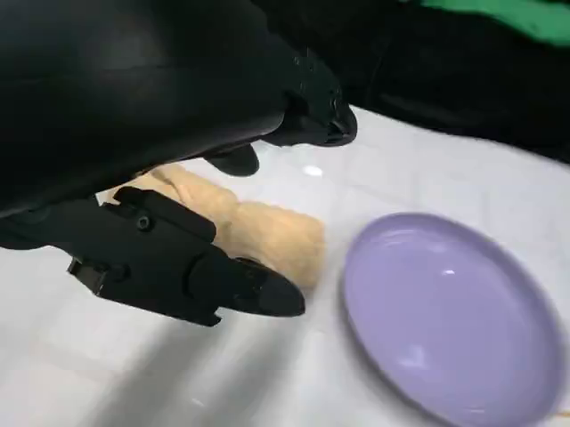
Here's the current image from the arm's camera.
How far is the towel at (x=267, y=236) from where the picture was taken?
I'd say 27.9 centimeters.
Which is closer to where the photo was taken from, point (x=384, y=398) or point (x=386, y=153)?
point (x=384, y=398)
If I'm looking through this camera, how far away is point (x=469, y=414)?
Point (x=469, y=414) sits about 25.3 centimeters away.
